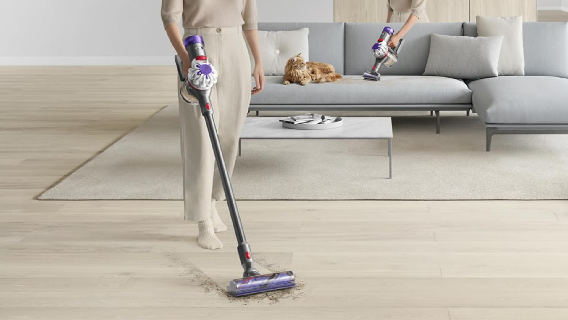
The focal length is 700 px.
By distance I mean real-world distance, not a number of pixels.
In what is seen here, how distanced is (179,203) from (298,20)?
6.51m

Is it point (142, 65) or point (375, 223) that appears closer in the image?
point (375, 223)

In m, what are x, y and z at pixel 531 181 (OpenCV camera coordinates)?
(1.25, 0.11, 3.57)

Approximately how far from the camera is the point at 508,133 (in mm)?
4184

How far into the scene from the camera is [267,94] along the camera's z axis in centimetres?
479

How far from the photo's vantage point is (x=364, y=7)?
23.1ft

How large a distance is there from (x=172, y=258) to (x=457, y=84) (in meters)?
2.83

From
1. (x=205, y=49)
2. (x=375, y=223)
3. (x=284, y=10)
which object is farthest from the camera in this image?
(x=284, y=10)

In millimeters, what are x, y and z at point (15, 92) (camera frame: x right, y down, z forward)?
(-2789, -706, 7328)

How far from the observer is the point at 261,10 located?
9.44 m

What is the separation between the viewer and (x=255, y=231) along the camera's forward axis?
2.90 m

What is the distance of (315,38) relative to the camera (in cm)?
542

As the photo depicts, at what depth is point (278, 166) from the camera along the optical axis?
400 centimetres

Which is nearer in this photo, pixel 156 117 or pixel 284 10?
pixel 156 117

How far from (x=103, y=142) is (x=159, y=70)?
448 centimetres

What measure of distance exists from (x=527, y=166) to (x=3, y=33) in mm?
8160

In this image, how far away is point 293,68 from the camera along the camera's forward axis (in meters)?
4.80

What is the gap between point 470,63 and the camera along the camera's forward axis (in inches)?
199

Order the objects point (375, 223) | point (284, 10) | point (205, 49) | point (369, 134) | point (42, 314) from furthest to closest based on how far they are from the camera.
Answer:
point (284, 10)
point (369, 134)
point (375, 223)
point (205, 49)
point (42, 314)

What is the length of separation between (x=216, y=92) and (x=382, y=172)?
1.53m

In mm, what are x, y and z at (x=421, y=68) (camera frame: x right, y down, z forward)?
(1044, -693, 5352)

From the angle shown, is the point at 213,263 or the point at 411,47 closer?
the point at 213,263

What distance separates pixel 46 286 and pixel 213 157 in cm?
74
